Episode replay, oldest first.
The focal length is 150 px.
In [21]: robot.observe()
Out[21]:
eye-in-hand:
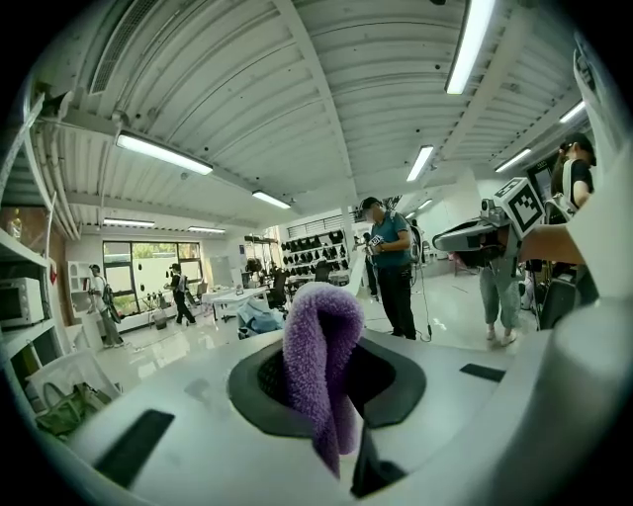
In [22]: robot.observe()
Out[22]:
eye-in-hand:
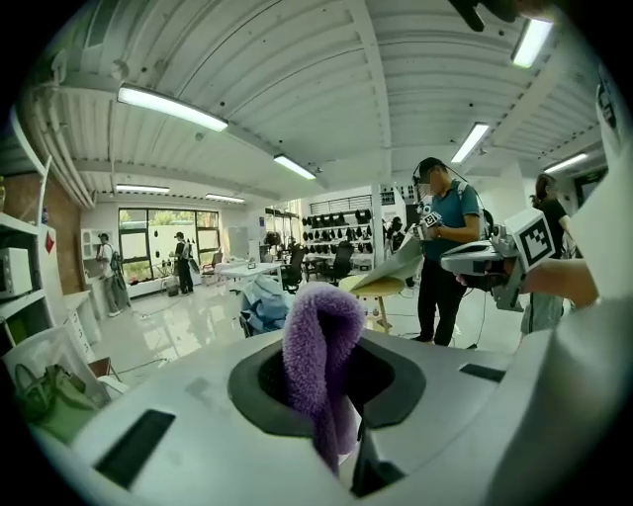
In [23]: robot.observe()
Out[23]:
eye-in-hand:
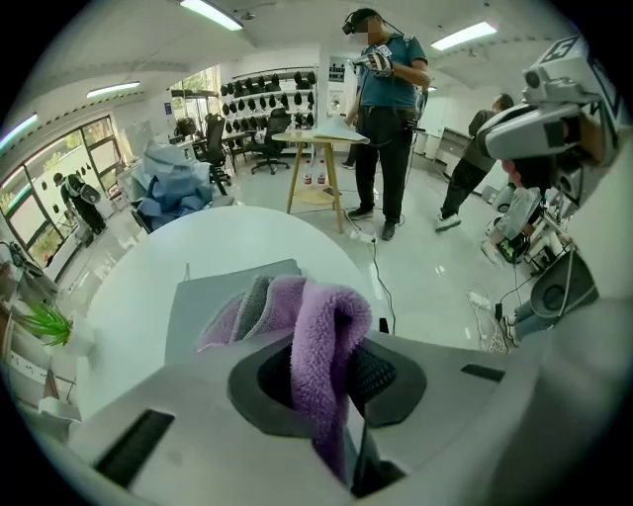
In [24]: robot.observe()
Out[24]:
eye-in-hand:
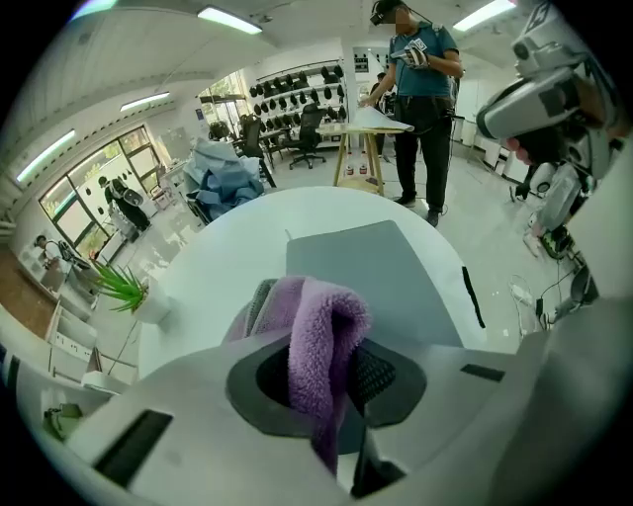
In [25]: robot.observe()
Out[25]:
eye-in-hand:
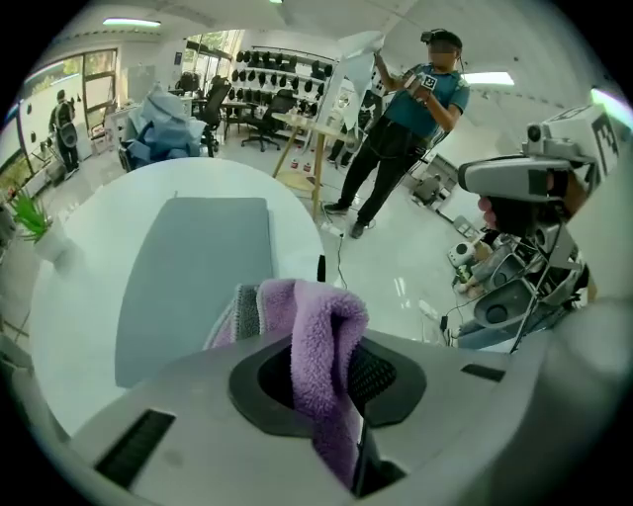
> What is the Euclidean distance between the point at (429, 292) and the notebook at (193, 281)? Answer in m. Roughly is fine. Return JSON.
{"answer_m": 1.8}
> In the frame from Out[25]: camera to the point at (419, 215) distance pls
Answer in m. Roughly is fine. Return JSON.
{"answer_m": 2.5}
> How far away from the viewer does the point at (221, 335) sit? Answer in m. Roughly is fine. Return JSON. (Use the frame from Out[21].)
{"answer_m": 2.3}
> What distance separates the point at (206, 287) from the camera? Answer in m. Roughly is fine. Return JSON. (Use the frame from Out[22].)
{"answer_m": 3.7}
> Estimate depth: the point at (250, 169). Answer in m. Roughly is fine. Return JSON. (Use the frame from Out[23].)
{"answer_m": 2.4}
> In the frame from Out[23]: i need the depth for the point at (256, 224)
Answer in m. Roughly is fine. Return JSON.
{"answer_m": 0.2}
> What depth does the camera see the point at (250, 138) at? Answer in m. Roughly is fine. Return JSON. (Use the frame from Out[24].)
{"answer_m": 1.9}
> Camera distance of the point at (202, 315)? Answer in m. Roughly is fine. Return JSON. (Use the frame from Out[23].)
{"answer_m": 0.1}
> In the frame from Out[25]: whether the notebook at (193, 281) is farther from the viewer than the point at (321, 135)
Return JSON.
{"answer": false}
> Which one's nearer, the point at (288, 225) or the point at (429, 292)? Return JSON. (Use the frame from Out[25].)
{"answer": "point at (288, 225)"}
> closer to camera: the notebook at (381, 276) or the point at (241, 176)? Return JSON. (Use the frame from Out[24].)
{"answer": "notebook at (381, 276)"}
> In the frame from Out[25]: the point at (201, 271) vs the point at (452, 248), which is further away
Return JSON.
{"answer": "point at (452, 248)"}
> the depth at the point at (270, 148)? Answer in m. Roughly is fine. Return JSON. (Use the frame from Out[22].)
{"answer_m": 2.2}
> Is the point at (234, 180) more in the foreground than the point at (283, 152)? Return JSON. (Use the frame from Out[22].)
{"answer": false}
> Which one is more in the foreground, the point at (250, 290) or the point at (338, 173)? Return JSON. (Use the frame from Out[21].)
{"answer": "point at (250, 290)"}
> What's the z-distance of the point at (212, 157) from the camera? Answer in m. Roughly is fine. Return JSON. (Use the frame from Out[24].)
{"answer_m": 0.7}
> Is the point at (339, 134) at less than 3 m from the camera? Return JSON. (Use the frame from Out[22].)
{"answer": true}
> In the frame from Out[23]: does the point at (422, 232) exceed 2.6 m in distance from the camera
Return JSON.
{"answer": false}
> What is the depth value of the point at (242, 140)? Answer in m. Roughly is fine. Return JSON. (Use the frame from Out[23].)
{"answer_m": 2.5}
